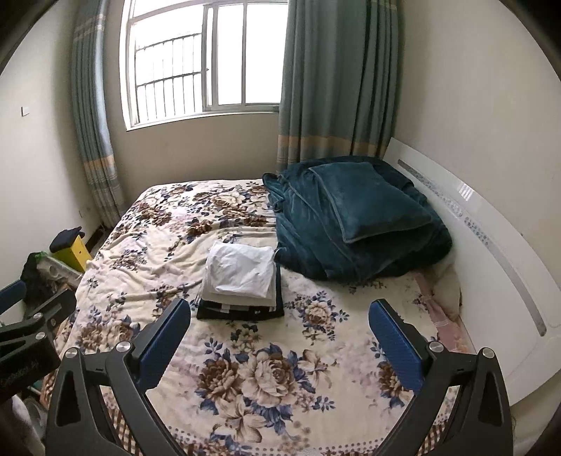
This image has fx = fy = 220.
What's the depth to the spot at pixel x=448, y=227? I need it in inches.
around 36.9 in
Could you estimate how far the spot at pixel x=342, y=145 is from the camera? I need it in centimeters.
around 161.9 cm
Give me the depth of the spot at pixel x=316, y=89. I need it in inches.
around 52.9 in
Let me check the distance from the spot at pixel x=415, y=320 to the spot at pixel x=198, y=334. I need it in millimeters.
around 912 mm
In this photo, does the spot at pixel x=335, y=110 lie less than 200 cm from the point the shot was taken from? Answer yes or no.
yes
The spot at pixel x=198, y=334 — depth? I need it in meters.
around 0.714 m
